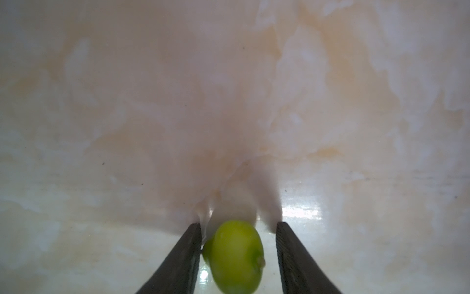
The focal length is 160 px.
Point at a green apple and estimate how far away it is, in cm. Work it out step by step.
Position in the image: (232, 252)
Endpoints: (211, 271), (262, 246)
Size in pixels = √((262 − 211)² + (271 − 246)²) = 57 px
Real size ≈ 2.8 cm
Distance = focal length × real size ÷ size in pixels = 160 × 2.8 ÷ 57 = 7.9 cm
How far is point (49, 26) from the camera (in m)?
0.068
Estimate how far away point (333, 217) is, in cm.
9.8
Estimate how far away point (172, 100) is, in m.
0.077
